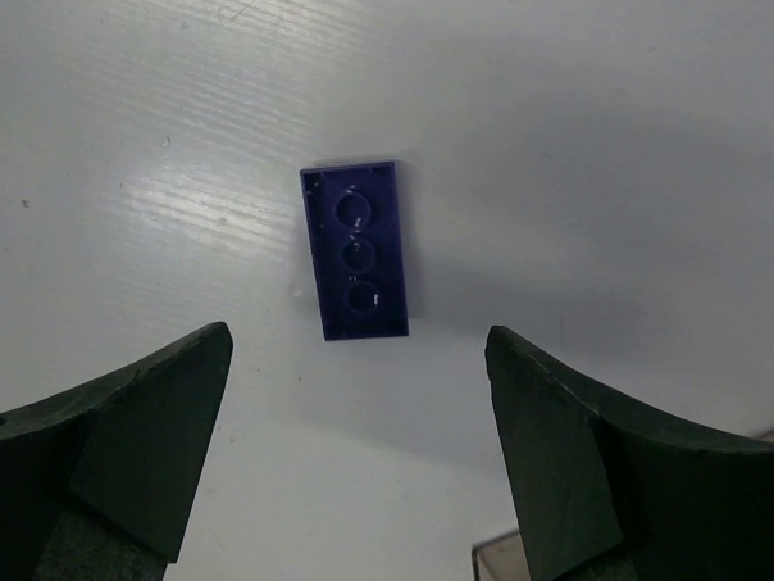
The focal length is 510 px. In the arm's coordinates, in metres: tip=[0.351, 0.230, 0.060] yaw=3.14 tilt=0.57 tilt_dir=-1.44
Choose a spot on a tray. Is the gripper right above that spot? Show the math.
Tray: pixel (499, 564)
Going straight down, the gripper lands at: (369, 291)
Offset right in the image: about 0.060 m
Offset up in the image: about -0.141 m
Image right, in the arm's axes = (cos(yaw), sin(yaw)) = (cos(3.14), sin(3.14)) = (-1.000, 0.002)
Image up, in the arm's axes = (-sin(yaw), cos(yaw)) = (-0.002, -1.000)
Move = offset right * image right + offset up * image up = 0.060 * (-1.000, 0.002) + (-0.141) * (-0.002, -1.000) = (-0.060, 0.141) m
New position = tip + move = (0.351, 0.230) + (-0.060, 0.141) = (0.291, 0.371) m
Length of the move = sqrt((-0.060)^2 + 0.141^2) = 0.153 m
Lined up (within 0.02 m)? 0.153 >= 0.02, so no
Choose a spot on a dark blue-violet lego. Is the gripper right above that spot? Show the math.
Dark blue-violet lego: pixel (358, 250)
Going straight down, the gripper lands at: (369, 291)
Offset right in the image: about -0.004 m
Offset up in the image: about 0.015 m
Image right, in the arm's axes = (cos(yaw), sin(yaw)) = (cos(3.14), sin(3.14)) = (-1.000, 0.002)
Image up, in the arm's axes = (-sin(yaw), cos(yaw)) = (-0.002, -1.000)
Move = offset right * image right + offset up * image up = -0.004 * (-1.000, 0.002) + 0.015 * (-0.002, -1.000) = (0.004, -0.015) m
New position = tip + move = (0.351, 0.230) + (0.004, -0.015) = (0.355, 0.215) m
Length of the move = sqrt(0.004^2 + (-0.015)^2) = 0.016 m
Lined up (within 0.02 m)? 0.016 < 0.02, so yes
